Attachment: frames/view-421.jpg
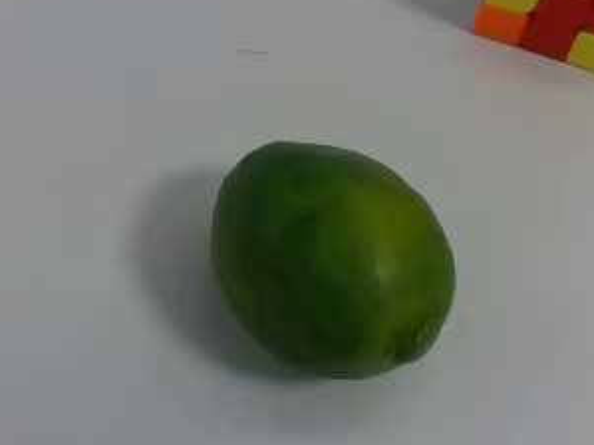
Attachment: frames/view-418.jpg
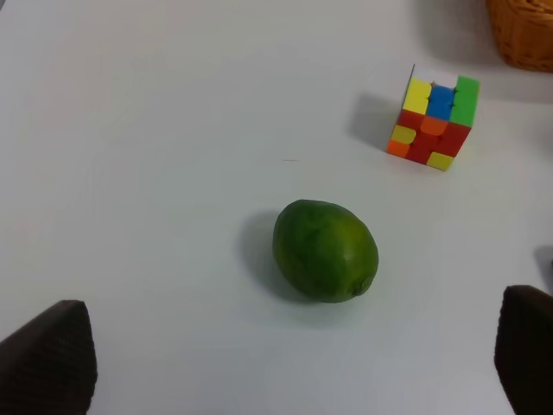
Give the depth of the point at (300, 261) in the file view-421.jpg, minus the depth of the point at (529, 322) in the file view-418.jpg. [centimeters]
17.3 centimetres.
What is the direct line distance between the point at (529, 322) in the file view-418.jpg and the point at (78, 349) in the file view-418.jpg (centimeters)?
About 9.3 centimetres.
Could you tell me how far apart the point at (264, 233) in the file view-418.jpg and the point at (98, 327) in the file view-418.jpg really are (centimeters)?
About 9.5 centimetres.
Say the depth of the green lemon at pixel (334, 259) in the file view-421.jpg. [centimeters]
About 27.4 centimetres.
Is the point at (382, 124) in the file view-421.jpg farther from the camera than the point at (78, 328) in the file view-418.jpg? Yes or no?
Yes.
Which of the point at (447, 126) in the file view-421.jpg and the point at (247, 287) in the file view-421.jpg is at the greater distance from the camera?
The point at (447, 126) in the file view-421.jpg.
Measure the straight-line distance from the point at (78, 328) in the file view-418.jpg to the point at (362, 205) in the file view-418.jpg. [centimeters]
About 20.5 centimetres.
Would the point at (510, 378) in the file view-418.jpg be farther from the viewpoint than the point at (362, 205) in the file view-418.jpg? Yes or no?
No.
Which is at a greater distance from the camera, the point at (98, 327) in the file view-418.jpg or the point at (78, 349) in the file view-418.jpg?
The point at (98, 327) in the file view-418.jpg.
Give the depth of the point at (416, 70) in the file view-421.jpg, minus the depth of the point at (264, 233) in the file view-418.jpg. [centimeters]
8.8 centimetres.
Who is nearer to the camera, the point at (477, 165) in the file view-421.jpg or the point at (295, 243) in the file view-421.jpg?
The point at (295, 243) in the file view-421.jpg.
